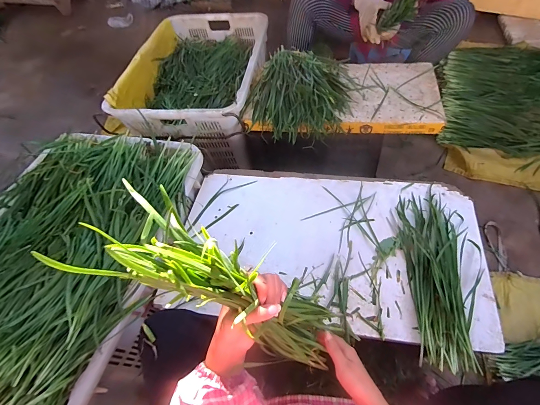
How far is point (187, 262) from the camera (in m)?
0.30
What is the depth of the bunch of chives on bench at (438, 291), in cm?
62.3
